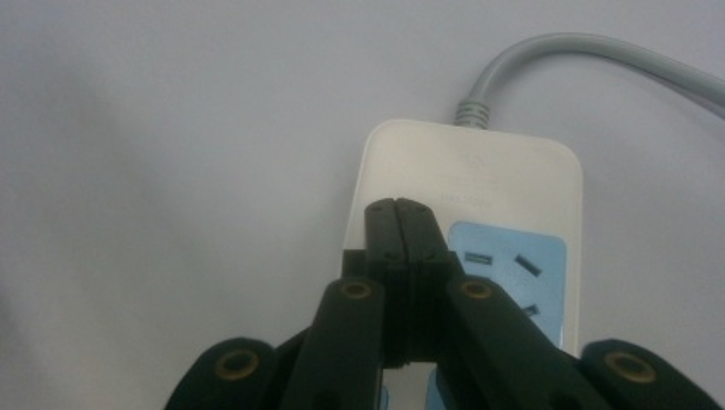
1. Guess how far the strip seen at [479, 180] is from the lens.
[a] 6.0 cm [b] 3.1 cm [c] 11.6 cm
c
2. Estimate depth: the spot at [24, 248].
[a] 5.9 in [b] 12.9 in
a
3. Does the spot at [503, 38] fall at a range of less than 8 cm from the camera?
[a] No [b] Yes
a
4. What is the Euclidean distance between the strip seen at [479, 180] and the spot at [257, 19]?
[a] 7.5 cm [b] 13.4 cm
b
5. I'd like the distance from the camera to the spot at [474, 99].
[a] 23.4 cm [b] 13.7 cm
b
